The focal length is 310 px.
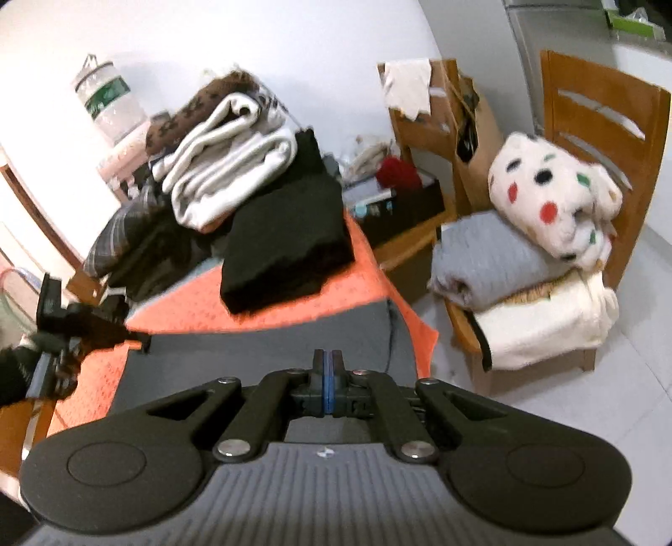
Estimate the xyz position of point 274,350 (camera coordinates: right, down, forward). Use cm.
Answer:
(-5.5, 7.0, 30.7)

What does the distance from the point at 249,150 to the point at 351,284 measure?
0.280 metres

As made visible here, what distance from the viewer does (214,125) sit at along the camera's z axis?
1.450 feet

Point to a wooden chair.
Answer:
[600,125]

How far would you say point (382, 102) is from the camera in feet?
3.481

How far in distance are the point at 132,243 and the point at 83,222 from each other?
950 millimetres

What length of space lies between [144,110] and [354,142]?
0.831 metres

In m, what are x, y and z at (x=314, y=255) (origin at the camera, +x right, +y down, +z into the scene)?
(-0.016, -0.029, 0.352)

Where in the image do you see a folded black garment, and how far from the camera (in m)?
(285,243), 0.367 m

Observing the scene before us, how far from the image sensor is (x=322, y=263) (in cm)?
36.6

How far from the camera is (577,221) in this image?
439 millimetres

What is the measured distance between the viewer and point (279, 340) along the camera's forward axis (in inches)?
12.38

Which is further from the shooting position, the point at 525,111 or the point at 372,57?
the point at 372,57

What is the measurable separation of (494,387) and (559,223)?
2.087 ft

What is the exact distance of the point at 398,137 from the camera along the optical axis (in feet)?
3.512

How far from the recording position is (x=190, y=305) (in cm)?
50.0

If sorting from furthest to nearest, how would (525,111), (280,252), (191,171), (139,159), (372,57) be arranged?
(372,57) > (139,159) > (525,111) > (191,171) > (280,252)

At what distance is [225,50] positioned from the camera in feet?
2.772

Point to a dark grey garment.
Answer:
(251, 357)

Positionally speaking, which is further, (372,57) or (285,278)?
(372,57)
